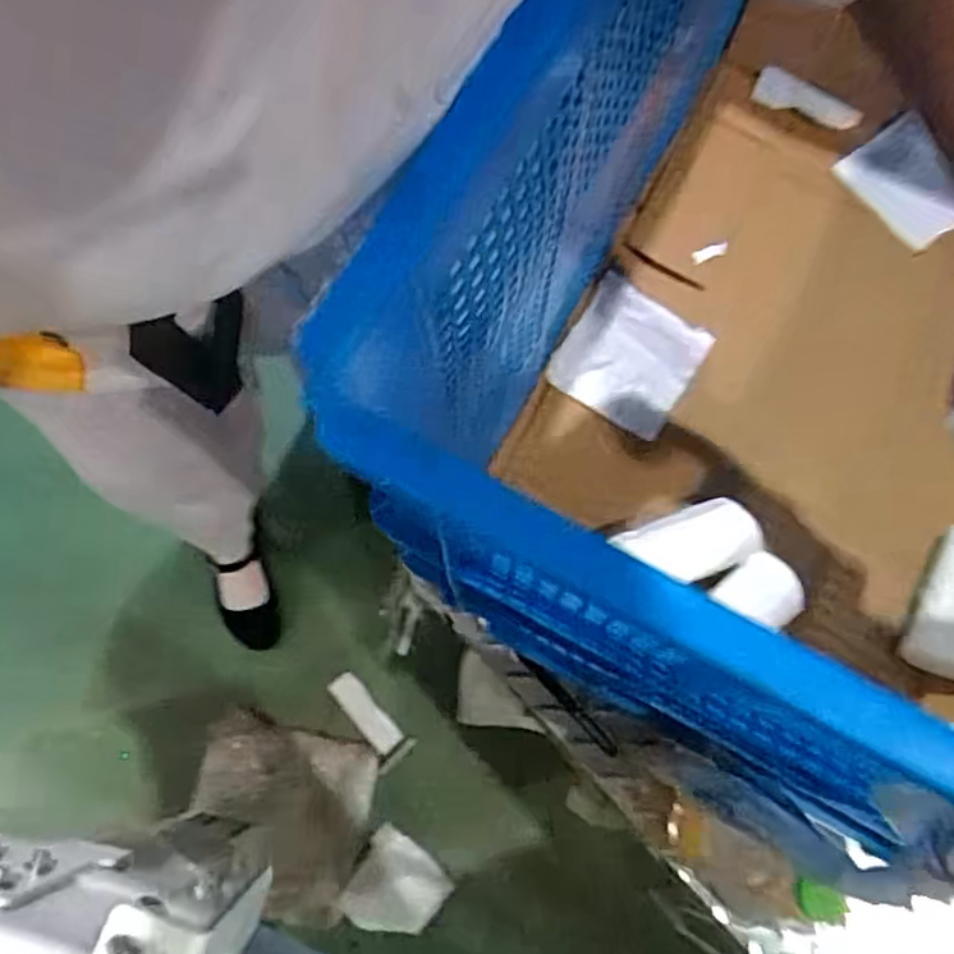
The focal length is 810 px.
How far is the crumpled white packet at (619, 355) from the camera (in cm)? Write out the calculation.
Opposite edges: (575, 322), (684, 393)
Actual size ~ 12.8 cm
Apparent size = sqrt((684 - 575)**2 + (393 - 322)**2) = 130 px
Depth = focal length * actual size / apparent size = 810 * 12.8 / 130 = 79.8 cm
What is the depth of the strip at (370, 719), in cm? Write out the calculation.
Opposite edges: (335, 677), (394, 749)
Actual size ~ 13.5 cm
Apparent size = sqrt((394 - 335)**2 + (749 - 677)**2) = 93 px
Depth = focal length * actual size / apparent size = 810 * 13.5 / 93 = 117.6 cm
